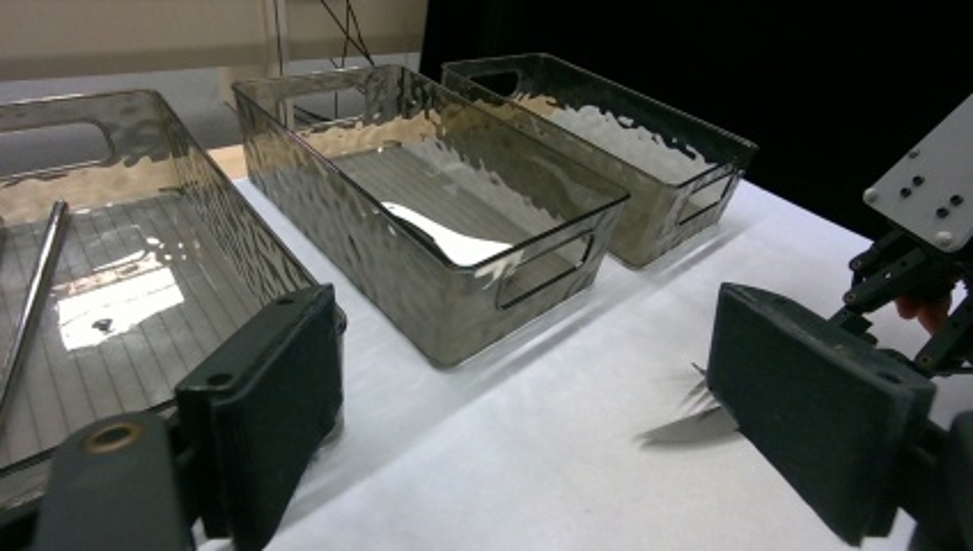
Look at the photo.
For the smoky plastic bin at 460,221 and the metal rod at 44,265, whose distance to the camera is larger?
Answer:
The smoky plastic bin.
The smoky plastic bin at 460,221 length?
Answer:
0.273 m.
